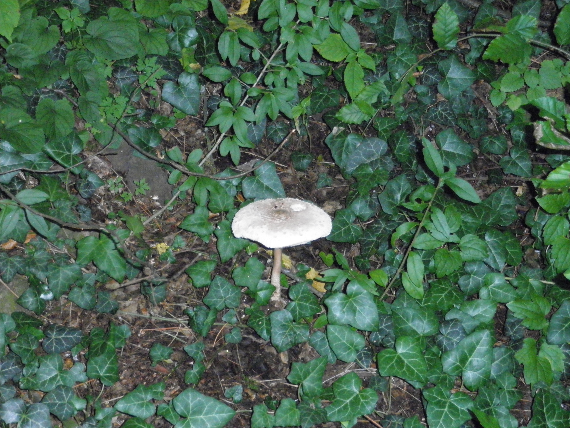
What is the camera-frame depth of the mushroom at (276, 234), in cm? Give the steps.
Edges: (330, 217), (270, 298)
Real span parallel to the image plane ≈ 13.2 cm
Span in pixels = √((330 - 270)² + (298 - 217)²) = 101 px
Focal length ≈ 1400 px
Distance from the camera = focal length × real span / span in pixels = 1400 × 13.2 / 101 = 183.0 cm
